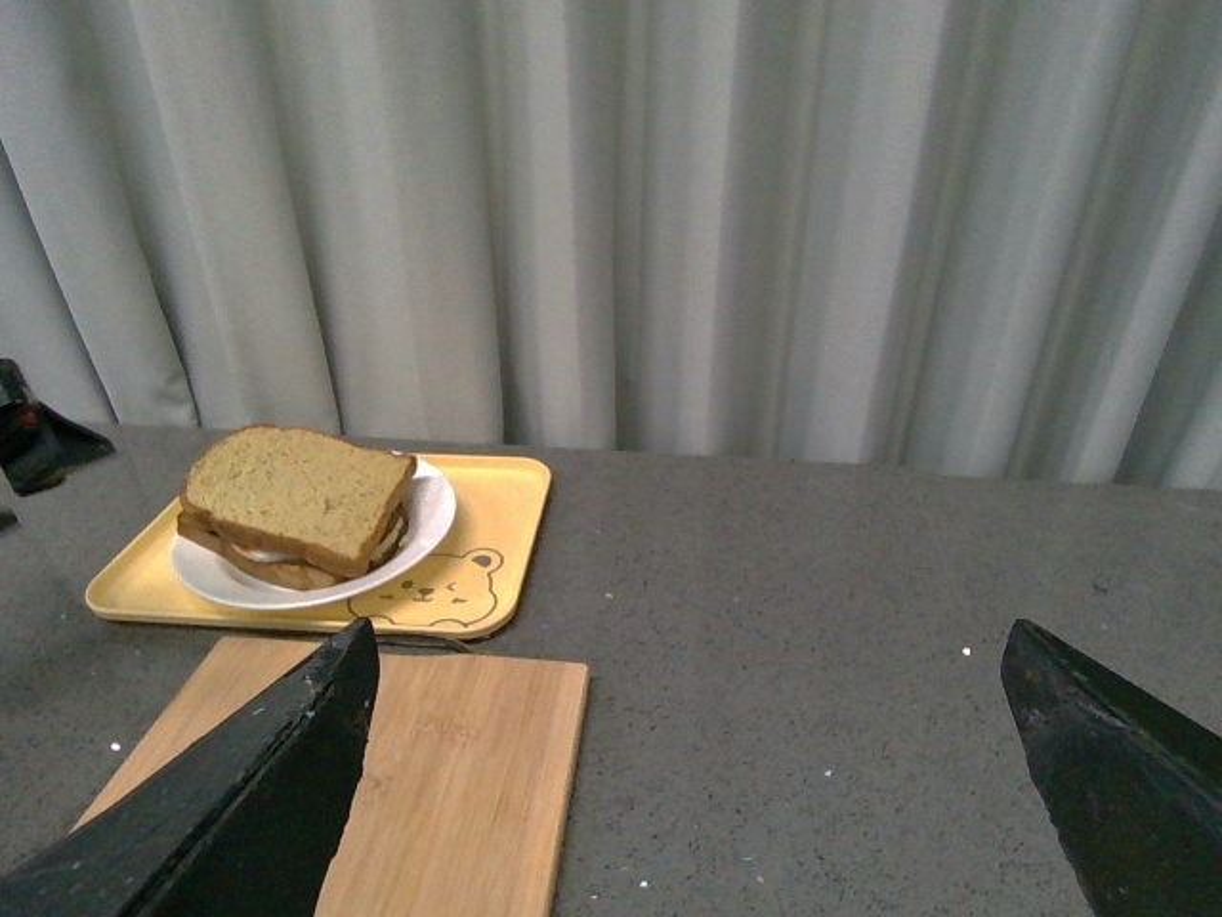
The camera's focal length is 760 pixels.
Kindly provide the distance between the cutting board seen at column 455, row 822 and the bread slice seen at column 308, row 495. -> 10.1 in
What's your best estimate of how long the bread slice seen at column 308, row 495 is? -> 5.5 in
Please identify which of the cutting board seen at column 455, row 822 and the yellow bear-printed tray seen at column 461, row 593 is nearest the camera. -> The cutting board
